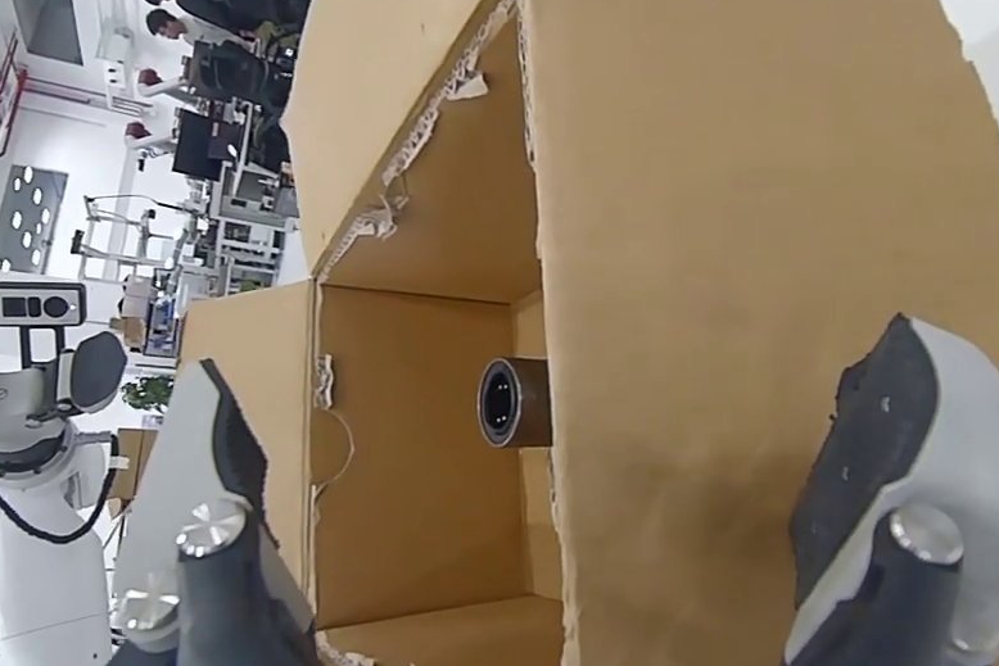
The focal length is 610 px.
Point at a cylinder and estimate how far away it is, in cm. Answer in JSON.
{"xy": [512, 401], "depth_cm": 33.5}
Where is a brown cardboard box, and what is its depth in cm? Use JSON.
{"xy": [695, 170], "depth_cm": 15.2}
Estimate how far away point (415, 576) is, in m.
0.399
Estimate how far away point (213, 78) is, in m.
3.736
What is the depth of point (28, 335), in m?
0.490
